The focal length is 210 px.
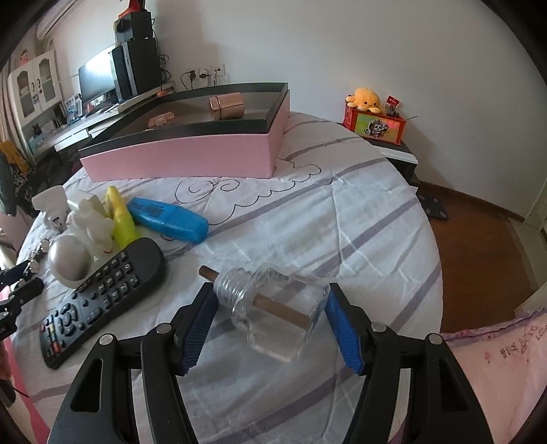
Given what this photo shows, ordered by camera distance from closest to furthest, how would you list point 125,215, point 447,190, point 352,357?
point 352,357 < point 125,215 < point 447,190

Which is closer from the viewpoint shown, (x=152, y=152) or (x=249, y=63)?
(x=152, y=152)

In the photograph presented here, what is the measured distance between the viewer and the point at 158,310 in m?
0.110

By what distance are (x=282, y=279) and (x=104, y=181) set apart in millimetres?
279

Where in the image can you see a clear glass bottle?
(273, 307)

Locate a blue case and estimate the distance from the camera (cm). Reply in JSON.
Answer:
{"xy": [169, 219], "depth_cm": 14.3}

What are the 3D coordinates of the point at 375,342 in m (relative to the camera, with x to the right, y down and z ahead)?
(0.039, 0.040, 0.063)

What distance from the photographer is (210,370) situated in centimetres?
8.7

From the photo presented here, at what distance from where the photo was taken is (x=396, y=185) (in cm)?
18.2

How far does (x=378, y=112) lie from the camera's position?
2.707ft

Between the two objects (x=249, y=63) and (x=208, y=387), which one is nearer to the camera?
(x=208, y=387)

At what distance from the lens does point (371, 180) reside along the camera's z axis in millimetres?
186

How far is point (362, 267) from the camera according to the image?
124 mm

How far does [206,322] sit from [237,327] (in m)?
0.018

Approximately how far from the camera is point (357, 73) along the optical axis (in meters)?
0.843

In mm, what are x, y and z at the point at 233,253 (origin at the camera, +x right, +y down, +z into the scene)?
(-23, 12, 136)

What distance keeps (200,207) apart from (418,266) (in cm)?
17.6

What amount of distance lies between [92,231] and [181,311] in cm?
10.5

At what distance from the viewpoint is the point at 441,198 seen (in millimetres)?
1228

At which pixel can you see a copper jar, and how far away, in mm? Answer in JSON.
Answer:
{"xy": [227, 106], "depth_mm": 276}
